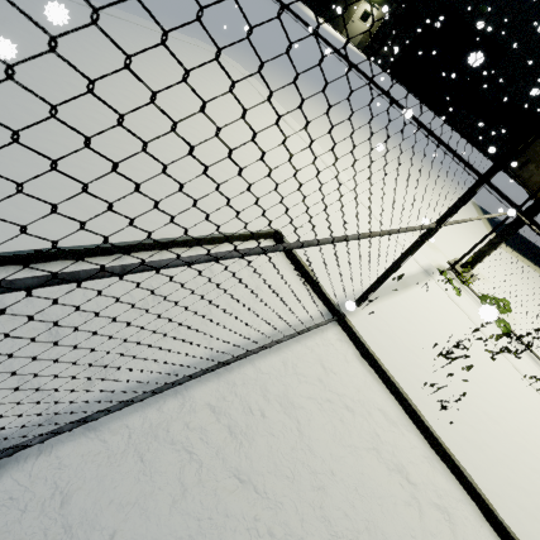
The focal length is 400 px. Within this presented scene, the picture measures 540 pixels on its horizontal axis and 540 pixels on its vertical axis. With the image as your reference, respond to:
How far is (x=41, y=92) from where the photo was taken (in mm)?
4047

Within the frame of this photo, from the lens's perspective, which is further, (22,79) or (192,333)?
(22,79)

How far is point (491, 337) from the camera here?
4.03 m

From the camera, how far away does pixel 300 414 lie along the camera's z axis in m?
3.29

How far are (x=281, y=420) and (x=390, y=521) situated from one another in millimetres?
1055

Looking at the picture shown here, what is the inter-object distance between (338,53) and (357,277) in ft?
59.3

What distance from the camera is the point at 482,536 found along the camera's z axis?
3439 millimetres

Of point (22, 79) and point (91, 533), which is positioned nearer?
point (91, 533)

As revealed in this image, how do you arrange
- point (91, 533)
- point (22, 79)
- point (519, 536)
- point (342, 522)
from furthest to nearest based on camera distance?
1. point (22, 79)
2. point (519, 536)
3. point (342, 522)
4. point (91, 533)

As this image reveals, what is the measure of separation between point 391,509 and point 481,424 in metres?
1.66

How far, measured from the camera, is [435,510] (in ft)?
11.0

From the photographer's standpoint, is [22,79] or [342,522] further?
[22,79]

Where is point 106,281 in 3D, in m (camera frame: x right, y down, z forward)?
(-1.25, 0.07, 3.15)

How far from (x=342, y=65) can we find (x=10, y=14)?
53.0 ft

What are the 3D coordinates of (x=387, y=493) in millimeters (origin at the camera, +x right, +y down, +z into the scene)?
(904, 1699, 3223)

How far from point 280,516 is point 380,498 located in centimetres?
91

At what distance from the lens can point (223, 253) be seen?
1760 millimetres

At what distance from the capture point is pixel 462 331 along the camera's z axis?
5.42 meters

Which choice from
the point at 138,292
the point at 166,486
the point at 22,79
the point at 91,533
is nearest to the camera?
the point at 91,533

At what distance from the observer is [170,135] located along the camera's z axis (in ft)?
15.9

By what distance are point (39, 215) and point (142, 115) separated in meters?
2.31

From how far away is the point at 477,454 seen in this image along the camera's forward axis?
3862mm

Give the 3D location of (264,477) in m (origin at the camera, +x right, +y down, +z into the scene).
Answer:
(-0.03, 1.36, 2.78)
